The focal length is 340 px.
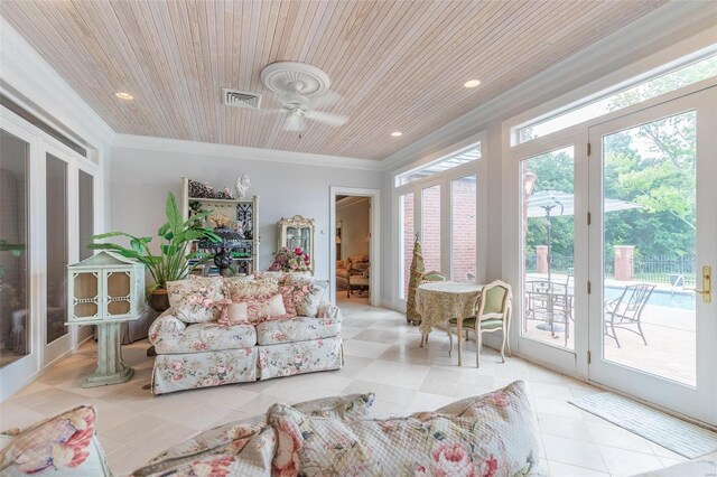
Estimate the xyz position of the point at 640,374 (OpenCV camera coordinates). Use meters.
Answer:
(2.24, 1.08, 2.70)

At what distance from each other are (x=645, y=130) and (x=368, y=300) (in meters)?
5.84

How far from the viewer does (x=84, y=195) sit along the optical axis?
4449mm

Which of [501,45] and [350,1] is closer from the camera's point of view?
[350,1]

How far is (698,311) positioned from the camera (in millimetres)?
2387

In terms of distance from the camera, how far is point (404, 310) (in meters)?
6.15

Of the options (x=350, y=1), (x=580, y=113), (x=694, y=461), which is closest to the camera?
(x=694, y=461)

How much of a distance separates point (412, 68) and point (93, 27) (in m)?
2.56

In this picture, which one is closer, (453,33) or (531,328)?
(453,33)

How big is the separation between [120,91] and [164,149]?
74.9 inches

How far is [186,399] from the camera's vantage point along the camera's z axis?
287 cm

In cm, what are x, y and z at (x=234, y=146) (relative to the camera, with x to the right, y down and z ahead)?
(-208, -155, 570)

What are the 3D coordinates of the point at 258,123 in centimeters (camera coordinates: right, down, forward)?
(-136, -156, 461)

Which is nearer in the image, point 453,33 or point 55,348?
point 453,33

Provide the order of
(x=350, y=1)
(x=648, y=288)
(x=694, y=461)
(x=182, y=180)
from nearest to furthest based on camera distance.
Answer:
(x=694, y=461) < (x=350, y=1) < (x=648, y=288) < (x=182, y=180)

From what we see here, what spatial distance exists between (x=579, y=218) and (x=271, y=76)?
3.16 m

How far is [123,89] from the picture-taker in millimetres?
3529

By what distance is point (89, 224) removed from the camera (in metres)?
4.57

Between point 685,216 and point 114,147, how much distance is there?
675cm

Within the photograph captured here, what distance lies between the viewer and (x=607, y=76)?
9.35 feet

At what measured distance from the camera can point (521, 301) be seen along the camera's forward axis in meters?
3.79

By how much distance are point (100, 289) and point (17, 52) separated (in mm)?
2053

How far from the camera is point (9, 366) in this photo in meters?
2.93
